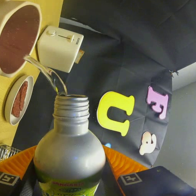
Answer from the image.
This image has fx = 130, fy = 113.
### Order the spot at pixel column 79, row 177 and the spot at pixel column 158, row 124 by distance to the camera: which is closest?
spot at pixel column 79, row 177

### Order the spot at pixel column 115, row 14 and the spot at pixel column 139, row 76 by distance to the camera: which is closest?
spot at pixel column 115, row 14

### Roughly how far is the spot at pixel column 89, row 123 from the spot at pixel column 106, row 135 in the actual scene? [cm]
16.0

